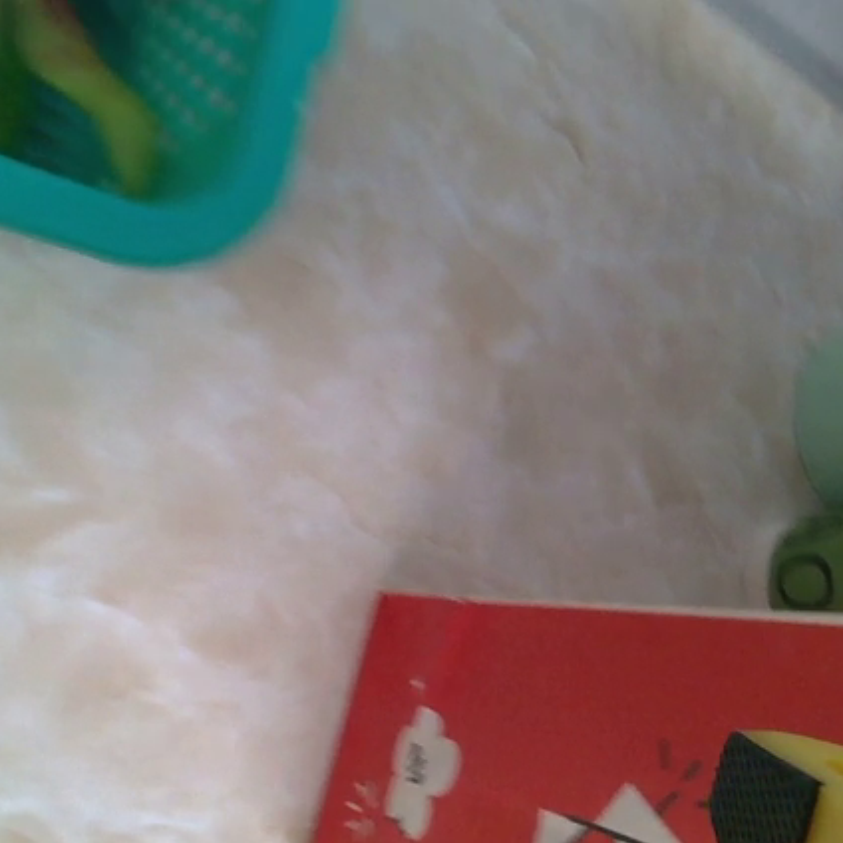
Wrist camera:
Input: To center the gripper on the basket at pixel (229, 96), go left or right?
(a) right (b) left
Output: b
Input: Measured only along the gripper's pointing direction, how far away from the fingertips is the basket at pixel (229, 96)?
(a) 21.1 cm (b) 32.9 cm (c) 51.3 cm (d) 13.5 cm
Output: d
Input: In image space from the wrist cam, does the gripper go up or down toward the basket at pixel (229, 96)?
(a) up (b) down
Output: a
